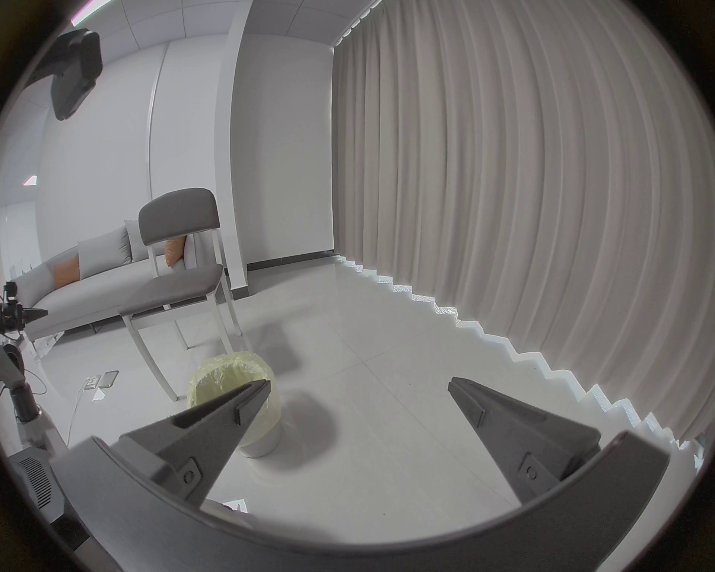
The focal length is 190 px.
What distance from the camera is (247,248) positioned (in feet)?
6.393

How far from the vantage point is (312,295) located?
4.811ft

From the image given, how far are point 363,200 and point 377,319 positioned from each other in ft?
3.853

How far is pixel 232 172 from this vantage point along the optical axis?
3.708 ft

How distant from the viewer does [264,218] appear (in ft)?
6.386

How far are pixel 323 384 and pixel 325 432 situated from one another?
0.203 metres

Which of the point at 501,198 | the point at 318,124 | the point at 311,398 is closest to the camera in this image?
the point at 311,398

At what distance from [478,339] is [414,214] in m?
0.924

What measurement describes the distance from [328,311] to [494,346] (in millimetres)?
997

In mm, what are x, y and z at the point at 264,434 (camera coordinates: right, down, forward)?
(-230, 367, 375)

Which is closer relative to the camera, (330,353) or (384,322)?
(330,353)

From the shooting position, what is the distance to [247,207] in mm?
1809

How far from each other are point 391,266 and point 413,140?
0.998 meters

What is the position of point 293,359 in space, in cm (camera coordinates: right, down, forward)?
(-29.6, 34.0, 84.2)

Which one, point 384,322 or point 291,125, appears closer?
point 384,322

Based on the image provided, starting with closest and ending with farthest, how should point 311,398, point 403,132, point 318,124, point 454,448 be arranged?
point 454,448 < point 311,398 < point 403,132 < point 318,124

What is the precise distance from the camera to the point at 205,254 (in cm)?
115.2

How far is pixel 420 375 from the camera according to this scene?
2.427 feet

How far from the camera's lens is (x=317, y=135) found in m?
1.901

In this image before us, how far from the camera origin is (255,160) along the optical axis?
1684mm

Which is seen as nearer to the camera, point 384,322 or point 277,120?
point 384,322

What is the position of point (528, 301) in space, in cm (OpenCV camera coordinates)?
(82.3, 7.6, 73.4)

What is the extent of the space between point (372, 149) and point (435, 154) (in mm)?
673
